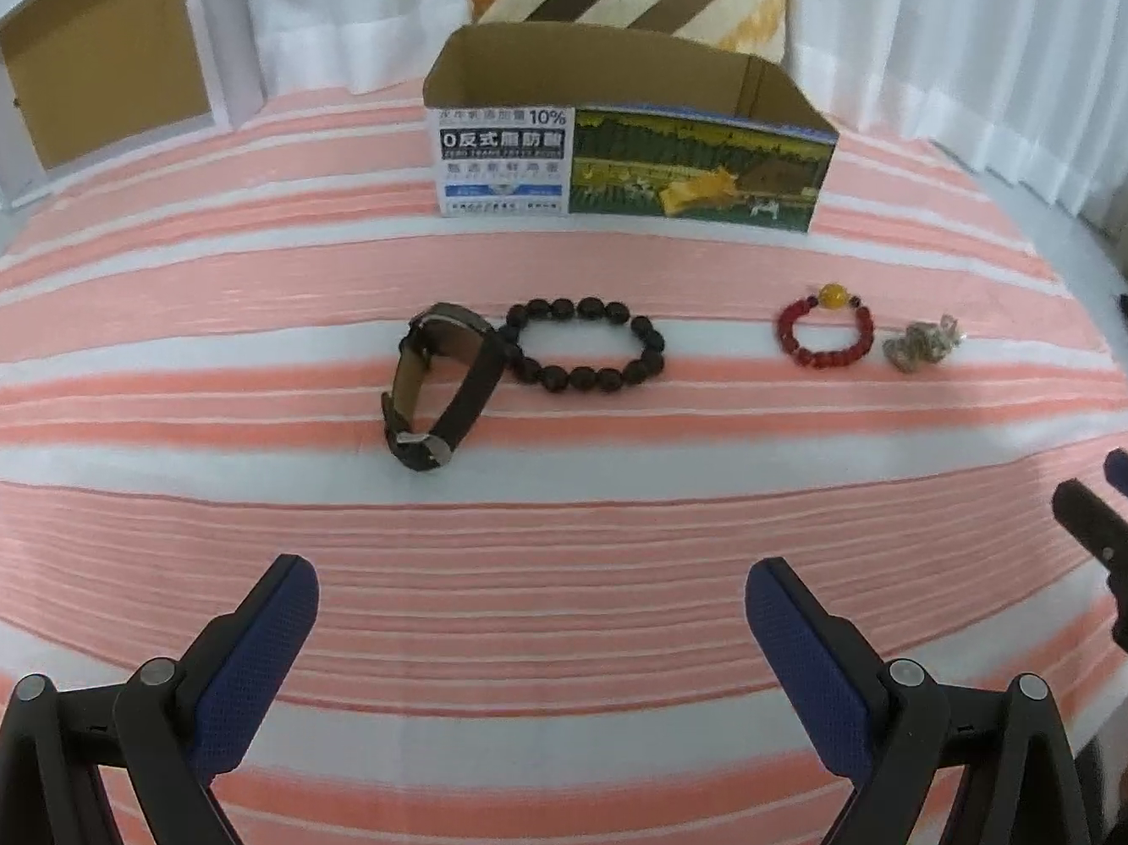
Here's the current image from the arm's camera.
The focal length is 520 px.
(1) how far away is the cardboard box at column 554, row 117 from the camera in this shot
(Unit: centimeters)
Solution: 27.0
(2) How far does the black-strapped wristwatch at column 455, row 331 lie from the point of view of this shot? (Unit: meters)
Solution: 0.222
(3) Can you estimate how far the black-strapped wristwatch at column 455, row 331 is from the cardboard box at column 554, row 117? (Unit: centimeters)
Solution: 15.2
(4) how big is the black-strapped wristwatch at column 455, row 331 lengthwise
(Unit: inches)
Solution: 2.7
